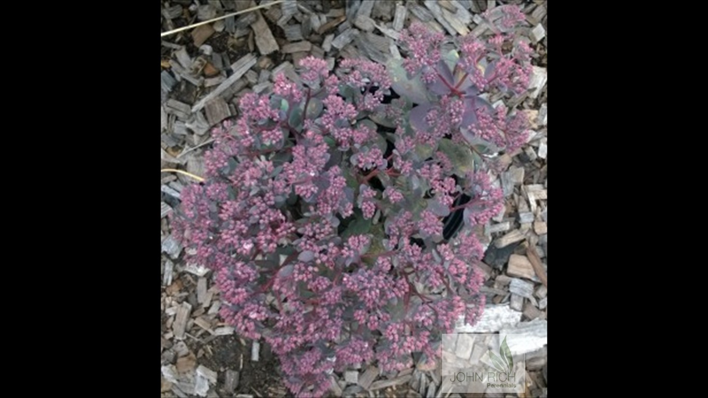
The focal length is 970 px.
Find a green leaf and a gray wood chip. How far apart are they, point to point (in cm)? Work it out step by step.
Green leaf: pixel (406, 82), depth ≈ 80.5 cm
Gray wood chip: pixel (491, 320), depth ≈ 92.7 cm
Offset across the image ≈ 23.0 cm
Depth offset = 92.7 − 80.5 = 12.2 cm
Total distance = √(offset across the image² + depth offset²) = √(23.0² + 12.2²) = 26.0 cm
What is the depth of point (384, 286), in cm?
75.5
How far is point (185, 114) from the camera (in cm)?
92.5
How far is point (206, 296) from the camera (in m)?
0.924
